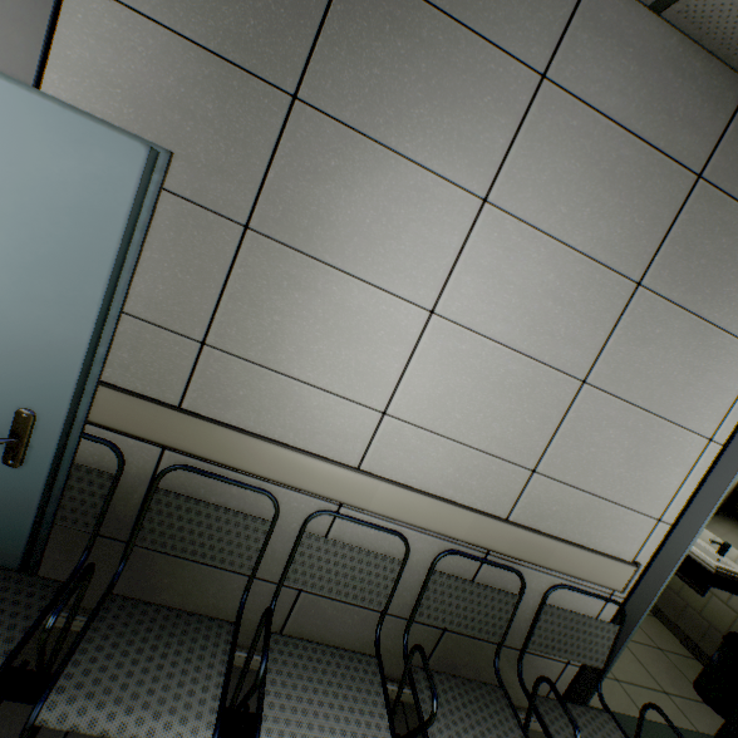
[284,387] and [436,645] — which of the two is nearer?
[284,387]

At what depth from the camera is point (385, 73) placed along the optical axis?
146 centimetres

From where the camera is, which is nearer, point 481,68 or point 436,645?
point 481,68

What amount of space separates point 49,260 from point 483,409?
1.74m

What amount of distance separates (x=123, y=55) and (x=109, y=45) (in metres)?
0.05

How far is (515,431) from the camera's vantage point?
6.26ft

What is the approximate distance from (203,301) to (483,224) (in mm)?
1166

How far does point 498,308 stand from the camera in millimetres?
1745

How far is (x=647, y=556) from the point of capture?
7.29 feet

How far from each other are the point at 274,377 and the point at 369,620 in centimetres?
137

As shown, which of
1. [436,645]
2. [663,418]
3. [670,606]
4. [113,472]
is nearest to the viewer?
[113,472]

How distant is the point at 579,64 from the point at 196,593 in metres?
2.76

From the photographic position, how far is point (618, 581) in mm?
2174

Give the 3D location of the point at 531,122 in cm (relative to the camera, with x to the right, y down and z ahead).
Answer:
(63, -96, 158)

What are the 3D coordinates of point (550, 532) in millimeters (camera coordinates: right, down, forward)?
(924, 837, 2085)

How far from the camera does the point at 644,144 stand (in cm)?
166

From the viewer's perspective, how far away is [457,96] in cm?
151

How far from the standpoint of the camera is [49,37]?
4.16 feet

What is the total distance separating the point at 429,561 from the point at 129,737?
1321mm

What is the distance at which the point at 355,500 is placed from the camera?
182cm

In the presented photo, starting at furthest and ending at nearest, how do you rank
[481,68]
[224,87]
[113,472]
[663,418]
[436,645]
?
1. [436,645]
2. [663,418]
3. [113,472]
4. [481,68]
5. [224,87]

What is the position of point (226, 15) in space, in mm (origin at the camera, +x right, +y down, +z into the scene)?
(-485, -1199, 1342)

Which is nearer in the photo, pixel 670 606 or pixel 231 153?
pixel 231 153
